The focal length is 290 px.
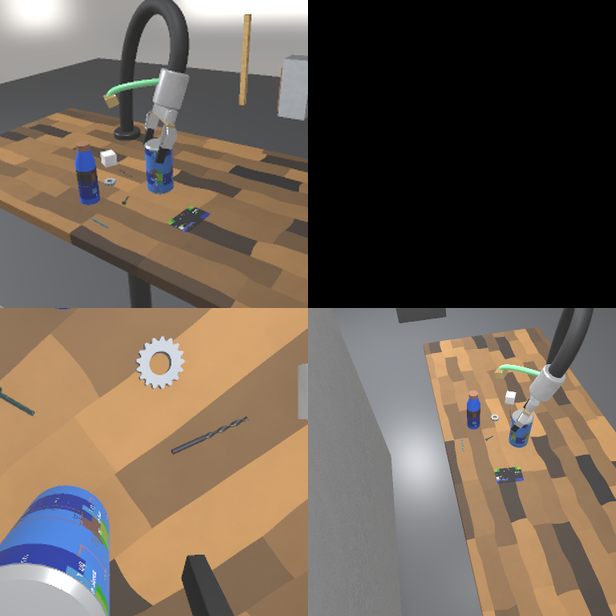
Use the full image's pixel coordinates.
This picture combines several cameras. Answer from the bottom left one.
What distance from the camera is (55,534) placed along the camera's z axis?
12.9 cm

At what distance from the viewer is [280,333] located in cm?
22.0

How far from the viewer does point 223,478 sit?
0.764 feet

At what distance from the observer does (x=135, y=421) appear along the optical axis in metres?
0.214

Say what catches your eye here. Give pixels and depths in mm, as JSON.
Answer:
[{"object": "gear", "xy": [170, 355], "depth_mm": 203}, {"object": "bolt", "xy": [10, 399], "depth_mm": 190}, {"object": "can", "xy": [42, 597], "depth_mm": 99}]

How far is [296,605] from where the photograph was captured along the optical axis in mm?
266

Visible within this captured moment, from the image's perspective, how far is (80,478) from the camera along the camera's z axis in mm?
215
